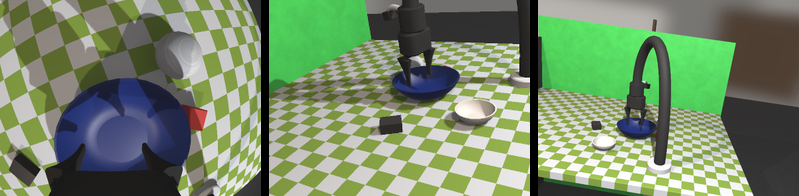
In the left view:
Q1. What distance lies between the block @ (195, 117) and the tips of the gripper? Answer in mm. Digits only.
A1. 127

